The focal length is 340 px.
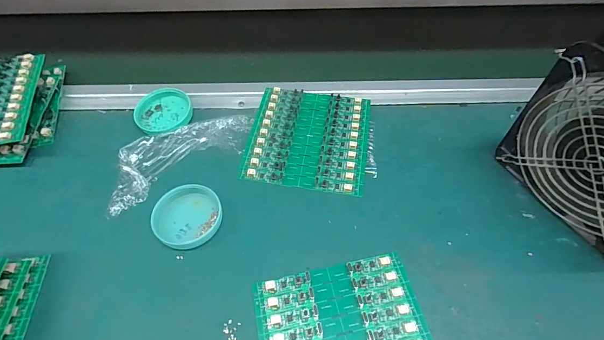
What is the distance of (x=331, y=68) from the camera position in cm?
49.3

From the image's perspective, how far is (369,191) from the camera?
35.3 centimetres

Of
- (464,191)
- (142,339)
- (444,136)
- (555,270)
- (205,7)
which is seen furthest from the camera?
(205,7)

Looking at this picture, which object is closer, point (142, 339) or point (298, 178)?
point (142, 339)

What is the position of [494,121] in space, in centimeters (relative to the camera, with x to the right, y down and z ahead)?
(22.8, -5.7, 39.9)

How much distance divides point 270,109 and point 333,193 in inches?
5.34

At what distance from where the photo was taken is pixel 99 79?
476mm

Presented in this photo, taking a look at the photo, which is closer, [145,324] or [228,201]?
[145,324]

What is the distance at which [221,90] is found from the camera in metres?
0.439

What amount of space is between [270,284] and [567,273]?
0.263m

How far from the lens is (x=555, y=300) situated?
0.943 ft

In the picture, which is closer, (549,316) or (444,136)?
(549,316)

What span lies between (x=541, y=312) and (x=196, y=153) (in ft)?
1.194

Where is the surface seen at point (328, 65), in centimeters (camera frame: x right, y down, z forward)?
(3.9, -15.4, 49.5)

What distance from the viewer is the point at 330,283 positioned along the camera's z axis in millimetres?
297

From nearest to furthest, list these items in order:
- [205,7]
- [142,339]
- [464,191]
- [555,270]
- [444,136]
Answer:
[142,339]
[555,270]
[464,191]
[444,136]
[205,7]

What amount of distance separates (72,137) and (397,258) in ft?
1.296

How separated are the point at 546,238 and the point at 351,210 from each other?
0.604ft

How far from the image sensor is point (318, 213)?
0.339 meters

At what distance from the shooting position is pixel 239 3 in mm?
556

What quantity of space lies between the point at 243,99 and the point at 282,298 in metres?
0.258

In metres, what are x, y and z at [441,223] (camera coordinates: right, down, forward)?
(0.138, 0.053, 0.333)

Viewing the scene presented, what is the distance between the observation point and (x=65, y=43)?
0.528m
